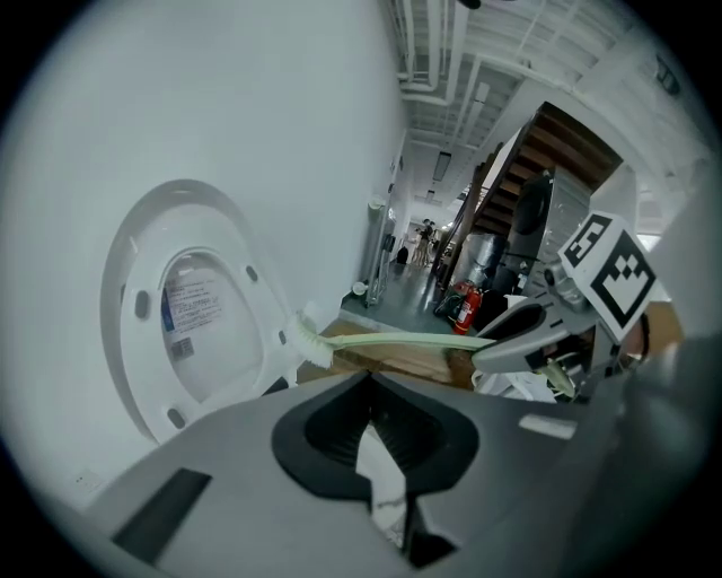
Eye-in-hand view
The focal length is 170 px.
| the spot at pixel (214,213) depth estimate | 284 millimeters. |
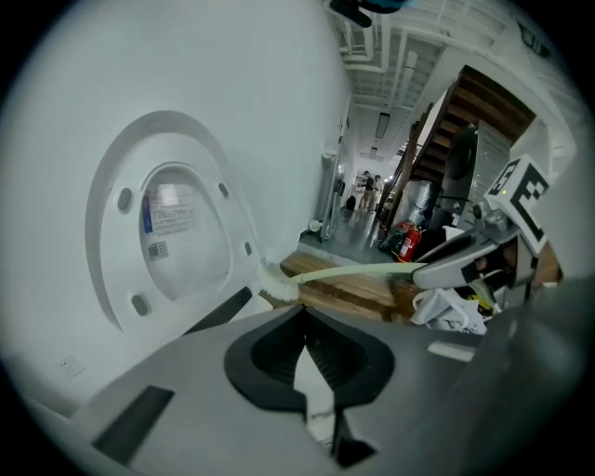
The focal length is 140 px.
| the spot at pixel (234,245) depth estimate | 371 millimeters. |
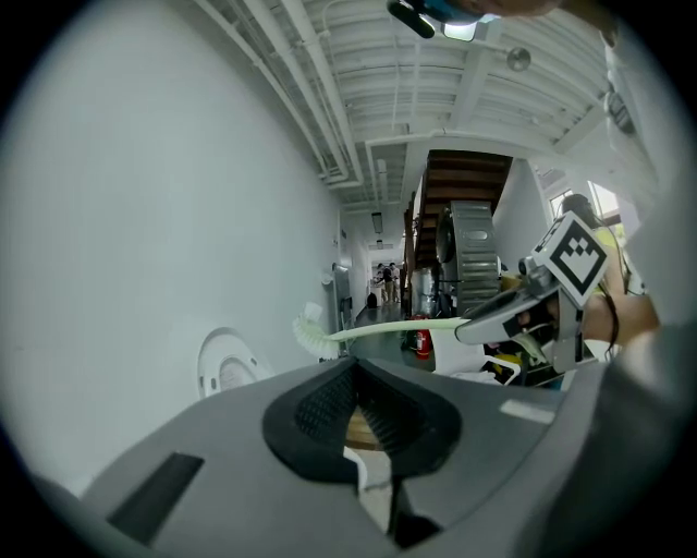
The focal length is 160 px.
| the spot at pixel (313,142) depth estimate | 1289 millimeters. |
